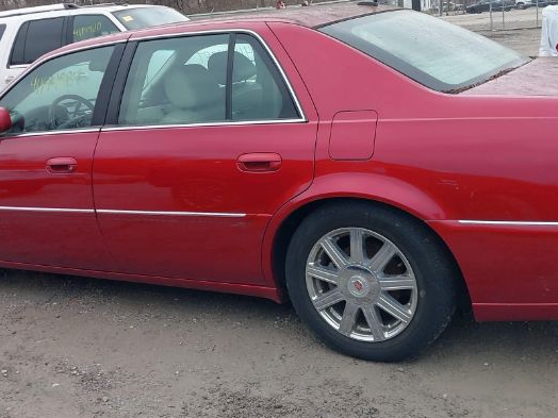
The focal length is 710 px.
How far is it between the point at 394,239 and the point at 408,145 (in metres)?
0.42

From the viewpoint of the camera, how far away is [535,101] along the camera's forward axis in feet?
9.26

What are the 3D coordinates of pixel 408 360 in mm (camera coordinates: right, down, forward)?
(599, 699, 3310)

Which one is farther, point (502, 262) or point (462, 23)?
point (462, 23)

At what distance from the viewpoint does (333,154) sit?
314 cm

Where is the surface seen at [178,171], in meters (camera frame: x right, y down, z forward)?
(-0.50, -0.19, 3.52)

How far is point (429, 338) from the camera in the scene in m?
3.18

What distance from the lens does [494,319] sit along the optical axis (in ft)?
10.0

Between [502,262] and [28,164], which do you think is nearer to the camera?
[502,262]

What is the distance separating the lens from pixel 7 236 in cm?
428

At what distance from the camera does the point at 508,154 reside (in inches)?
109

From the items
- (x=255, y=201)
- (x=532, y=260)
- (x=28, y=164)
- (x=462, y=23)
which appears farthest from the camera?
(x=462, y=23)

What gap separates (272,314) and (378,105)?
146cm

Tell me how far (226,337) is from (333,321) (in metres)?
0.67

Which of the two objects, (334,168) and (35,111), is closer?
(334,168)

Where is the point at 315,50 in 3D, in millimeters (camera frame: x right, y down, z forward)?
(174, -751, 3319)

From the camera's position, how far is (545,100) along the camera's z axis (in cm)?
281

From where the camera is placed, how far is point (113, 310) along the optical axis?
14.0 feet

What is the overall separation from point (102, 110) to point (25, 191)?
2.27 feet

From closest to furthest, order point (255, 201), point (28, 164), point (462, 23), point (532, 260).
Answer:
point (532, 260), point (255, 201), point (28, 164), point (462, 23)

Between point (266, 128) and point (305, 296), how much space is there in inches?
32.5

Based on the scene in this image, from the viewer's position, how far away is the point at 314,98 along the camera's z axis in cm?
325

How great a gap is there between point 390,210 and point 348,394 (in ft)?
2.70
